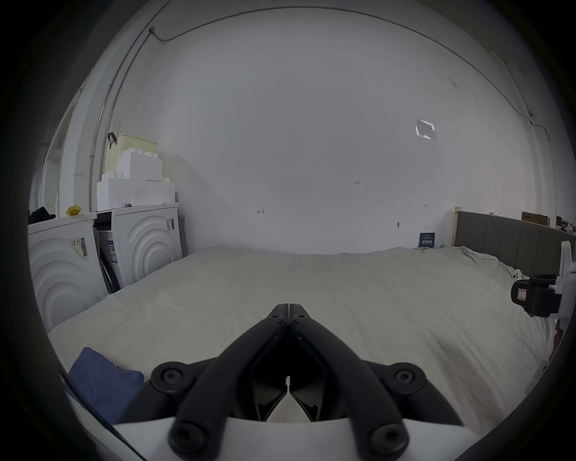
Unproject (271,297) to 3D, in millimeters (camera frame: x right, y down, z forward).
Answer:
(-55, 221, 540)

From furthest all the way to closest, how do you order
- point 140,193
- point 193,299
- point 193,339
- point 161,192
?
point 161,192
point 140,193
point 193,299
point 193,339

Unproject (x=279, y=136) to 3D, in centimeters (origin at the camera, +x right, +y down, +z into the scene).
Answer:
(-6.0, -63.2, 102.4)

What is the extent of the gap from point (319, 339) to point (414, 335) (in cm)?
43.6

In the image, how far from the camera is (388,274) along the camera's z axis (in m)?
0.670

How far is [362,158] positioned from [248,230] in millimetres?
921

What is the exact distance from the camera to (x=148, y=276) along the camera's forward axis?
1.925 feet

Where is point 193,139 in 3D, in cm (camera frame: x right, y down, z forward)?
(-73.5, -70.7, 105.8)

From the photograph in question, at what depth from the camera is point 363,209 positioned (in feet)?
3.501

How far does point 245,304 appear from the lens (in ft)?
1.597

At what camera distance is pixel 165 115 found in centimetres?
102.2

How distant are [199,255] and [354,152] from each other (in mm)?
1195

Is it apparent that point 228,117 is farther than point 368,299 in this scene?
Yes

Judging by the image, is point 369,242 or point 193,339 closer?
point 193,339

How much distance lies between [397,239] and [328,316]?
0.962 m

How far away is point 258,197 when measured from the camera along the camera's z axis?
1.101m

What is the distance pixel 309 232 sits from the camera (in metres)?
1.115

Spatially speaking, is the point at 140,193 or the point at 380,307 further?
the point at 140,193

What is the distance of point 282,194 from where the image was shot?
1.087 m

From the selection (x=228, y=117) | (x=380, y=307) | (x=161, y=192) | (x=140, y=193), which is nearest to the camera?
(x=380, y=307)

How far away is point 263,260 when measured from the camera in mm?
924

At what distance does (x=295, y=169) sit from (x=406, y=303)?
3.117 ft

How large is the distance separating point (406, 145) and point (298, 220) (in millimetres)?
994
